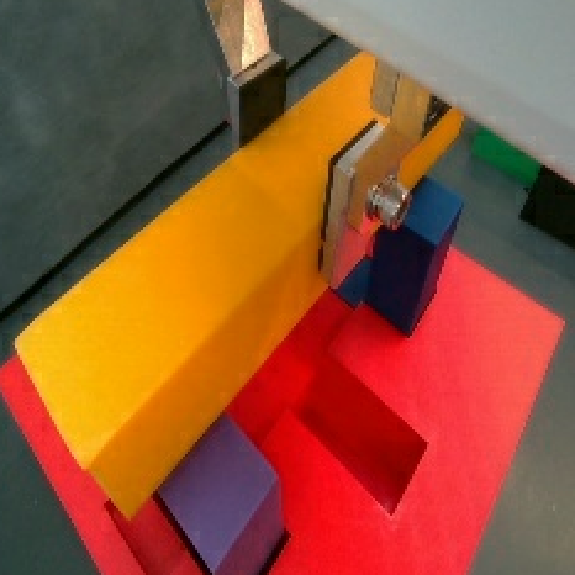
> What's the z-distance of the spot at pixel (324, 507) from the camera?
17.4 centimeters
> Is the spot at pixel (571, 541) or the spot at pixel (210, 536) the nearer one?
the spot at pixel (210, 536)
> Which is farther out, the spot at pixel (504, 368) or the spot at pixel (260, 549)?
the spot at pixel (504, 368)
